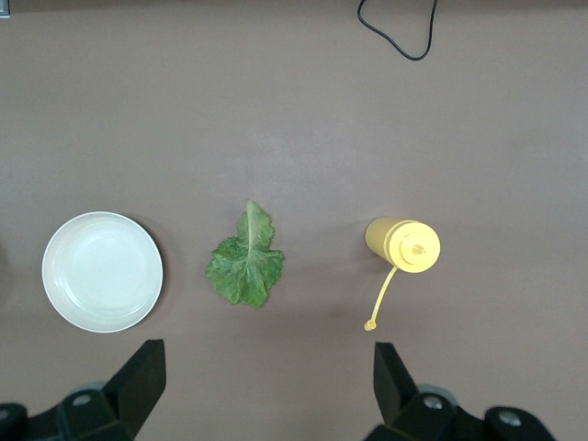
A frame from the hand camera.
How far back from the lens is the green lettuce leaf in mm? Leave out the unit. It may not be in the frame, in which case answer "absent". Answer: 582
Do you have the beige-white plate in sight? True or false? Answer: True
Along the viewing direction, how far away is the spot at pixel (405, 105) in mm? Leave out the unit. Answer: 579
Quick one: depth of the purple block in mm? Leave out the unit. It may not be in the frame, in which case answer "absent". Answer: absent
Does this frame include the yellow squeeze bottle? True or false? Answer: True
